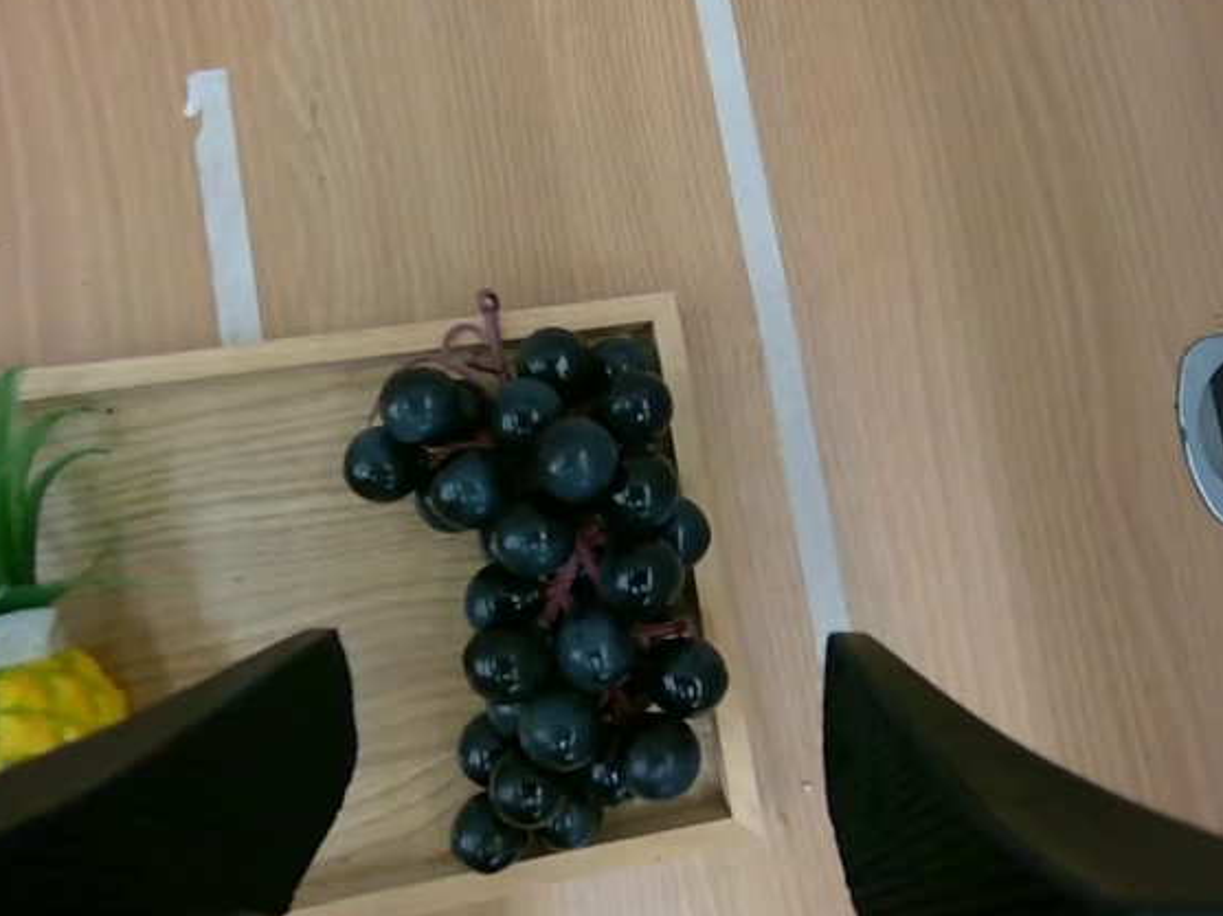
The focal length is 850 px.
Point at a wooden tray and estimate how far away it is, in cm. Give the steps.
Pixel: (222, 504)
Edges: (355, 334), (430, 909)
Size in the image = sqrt((430 - 355)**2 + (909 - 334)**2) = 580 px
True size ~ 15.8 cm
Distance = focal length * true size / size in the image = 850 * 15.8 / 580 = 23.2 cm
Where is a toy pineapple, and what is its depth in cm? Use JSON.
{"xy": [47, 695], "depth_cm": 19.5}
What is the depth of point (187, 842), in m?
0.080
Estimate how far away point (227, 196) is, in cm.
25.9
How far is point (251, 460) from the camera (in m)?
0.245
